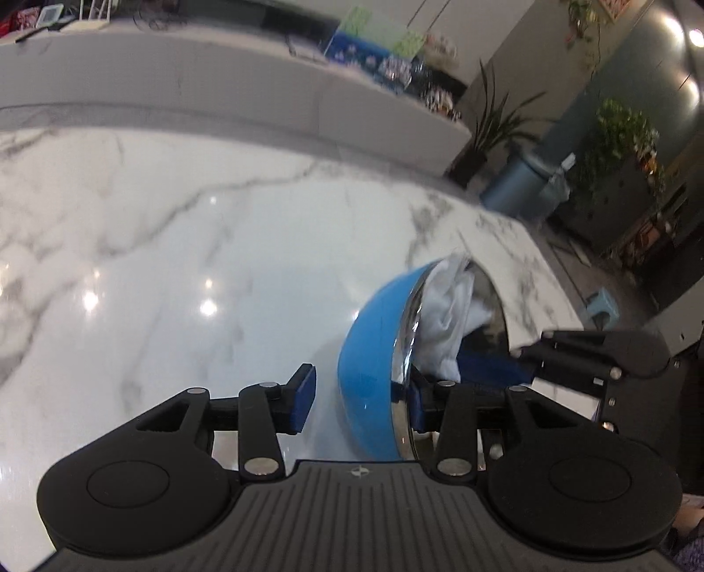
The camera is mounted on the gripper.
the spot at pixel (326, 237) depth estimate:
0.30 meters
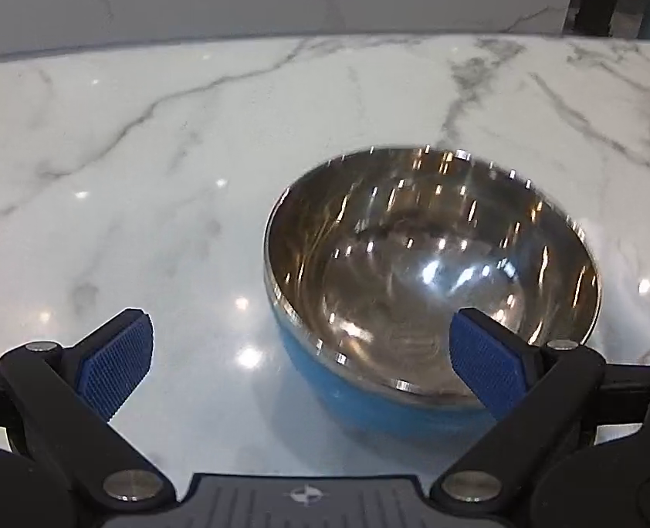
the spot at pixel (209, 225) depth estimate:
0.31 meters
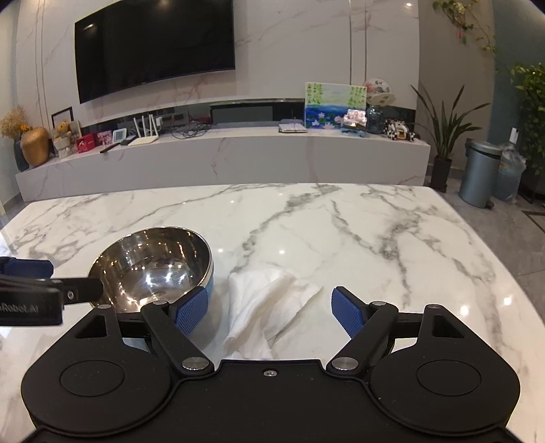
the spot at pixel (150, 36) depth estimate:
1.10 meters
